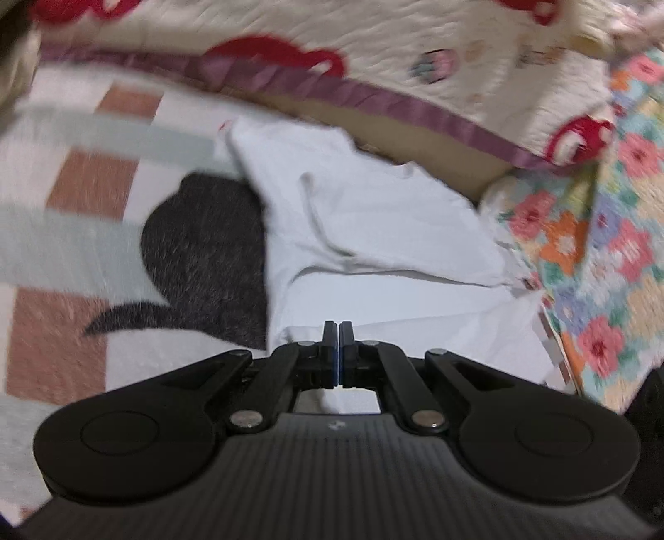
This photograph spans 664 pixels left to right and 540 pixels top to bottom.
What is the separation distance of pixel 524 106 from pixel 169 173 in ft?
2.02

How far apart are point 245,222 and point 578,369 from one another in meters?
0.78

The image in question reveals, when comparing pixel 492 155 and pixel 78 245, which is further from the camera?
pixel 492 155

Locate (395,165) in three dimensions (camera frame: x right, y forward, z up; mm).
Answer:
(110, 541, 167)

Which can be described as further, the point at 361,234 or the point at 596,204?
the point at 596,204

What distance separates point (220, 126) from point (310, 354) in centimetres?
30.3

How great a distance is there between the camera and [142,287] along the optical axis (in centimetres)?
17.0

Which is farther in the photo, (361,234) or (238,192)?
(361,234)

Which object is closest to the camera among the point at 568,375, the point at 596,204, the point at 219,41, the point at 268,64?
the point at 219,41

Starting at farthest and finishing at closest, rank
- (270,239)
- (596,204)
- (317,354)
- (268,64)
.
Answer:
(596,204) → (268,64) → (270,239) → (317,354)

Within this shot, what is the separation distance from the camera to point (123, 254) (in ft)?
0.56

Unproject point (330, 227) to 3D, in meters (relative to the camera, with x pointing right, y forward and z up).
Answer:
(-0.004, 0.289, 0.028)

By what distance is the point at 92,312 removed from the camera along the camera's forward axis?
0.14 metres

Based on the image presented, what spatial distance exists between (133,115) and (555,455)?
14.44 inches

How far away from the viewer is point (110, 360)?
13.2cm

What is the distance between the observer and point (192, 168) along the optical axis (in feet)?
0.83

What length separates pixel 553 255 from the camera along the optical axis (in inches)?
28.30

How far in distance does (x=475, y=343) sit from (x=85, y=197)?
42.8 cm

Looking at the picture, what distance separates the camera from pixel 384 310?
0.28 m

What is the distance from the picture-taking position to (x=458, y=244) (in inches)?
17.99

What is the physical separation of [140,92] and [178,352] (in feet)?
0.96

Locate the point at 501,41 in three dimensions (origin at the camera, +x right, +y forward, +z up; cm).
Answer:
(27.7, 36.5, 35.6)

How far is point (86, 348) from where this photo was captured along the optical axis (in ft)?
0.41
